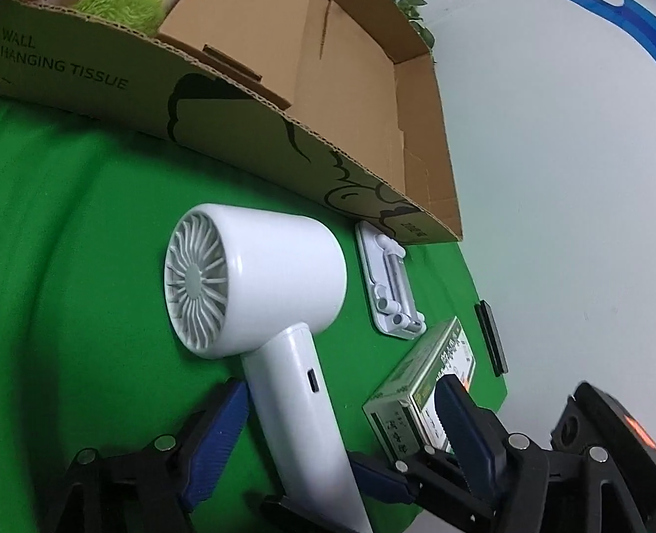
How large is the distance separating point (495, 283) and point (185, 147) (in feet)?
2.632

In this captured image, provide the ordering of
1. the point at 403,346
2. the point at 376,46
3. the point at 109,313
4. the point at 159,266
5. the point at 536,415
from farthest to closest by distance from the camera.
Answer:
the point at 536,415 > the point at 376,46 > the point at 403,346 > the point at 159,266 > the point at 109,313

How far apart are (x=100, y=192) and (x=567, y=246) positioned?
35.46 inches

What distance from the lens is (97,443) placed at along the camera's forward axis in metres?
0.078

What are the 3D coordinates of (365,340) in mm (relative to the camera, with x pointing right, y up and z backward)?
(32, -62, -250)

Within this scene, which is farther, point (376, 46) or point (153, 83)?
point (376, 46)

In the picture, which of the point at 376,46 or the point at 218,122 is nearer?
the point at 218,122

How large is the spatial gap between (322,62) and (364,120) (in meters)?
0.098

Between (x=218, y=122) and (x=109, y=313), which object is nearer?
(x=109, y=313)

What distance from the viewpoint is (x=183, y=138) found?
0.540ft

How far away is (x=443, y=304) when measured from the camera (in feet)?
1.453

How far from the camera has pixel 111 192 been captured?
0.404 ft

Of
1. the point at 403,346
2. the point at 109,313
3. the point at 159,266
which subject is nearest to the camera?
the point at 109,313

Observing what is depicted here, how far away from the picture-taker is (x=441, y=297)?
17.51 inches

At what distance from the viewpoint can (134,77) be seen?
4.07 inches

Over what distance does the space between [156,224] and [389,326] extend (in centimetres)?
21.0

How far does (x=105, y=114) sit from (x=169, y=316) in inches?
4.97

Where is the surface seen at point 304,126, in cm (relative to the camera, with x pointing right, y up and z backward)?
(-1.4, 8.2, -16.3)

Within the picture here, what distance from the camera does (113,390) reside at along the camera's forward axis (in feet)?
0.315

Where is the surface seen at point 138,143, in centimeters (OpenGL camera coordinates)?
(-11.4, 7.6, -14.5)

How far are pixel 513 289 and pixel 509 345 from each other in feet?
0.493

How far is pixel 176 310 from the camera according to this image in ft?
0.414

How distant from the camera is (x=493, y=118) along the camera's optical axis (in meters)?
0.798
